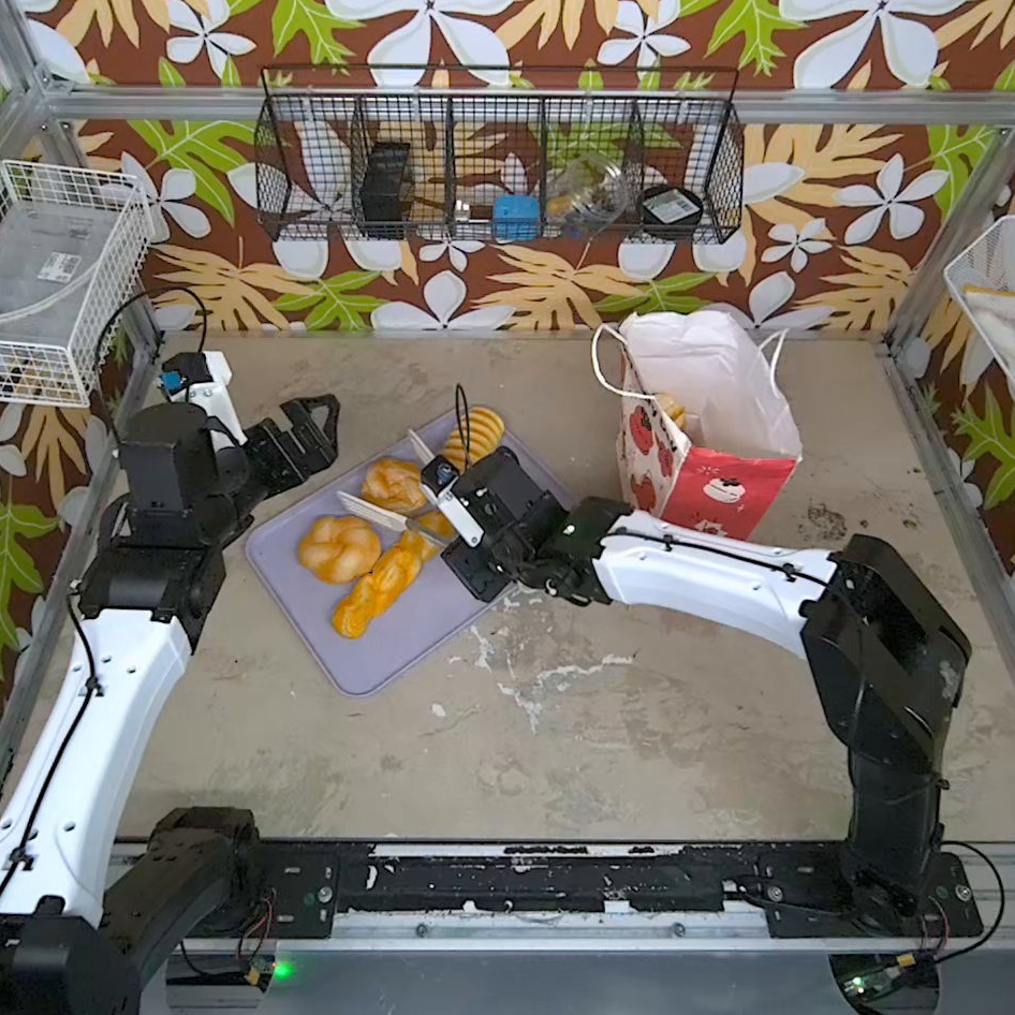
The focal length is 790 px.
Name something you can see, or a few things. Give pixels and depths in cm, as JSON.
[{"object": "round braided bun", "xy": [337, 549], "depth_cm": 96.0}, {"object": "black wire basket", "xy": [358, 155], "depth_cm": 99.4}, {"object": "black box in basket", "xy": [384, 181], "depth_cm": 102.8}, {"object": "white cloth in basket", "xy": [1014, 320], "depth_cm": 88.1}, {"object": "clear glass bowl", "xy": [591, 193], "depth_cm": 97.8}, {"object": "blue box in basket", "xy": [514, 217], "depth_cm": 96.9}]
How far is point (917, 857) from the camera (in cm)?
61.6
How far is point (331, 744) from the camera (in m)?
0.851
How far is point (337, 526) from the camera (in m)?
0.981
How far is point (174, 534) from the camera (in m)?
0.582
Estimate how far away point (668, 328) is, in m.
0.911
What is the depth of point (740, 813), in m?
0.806
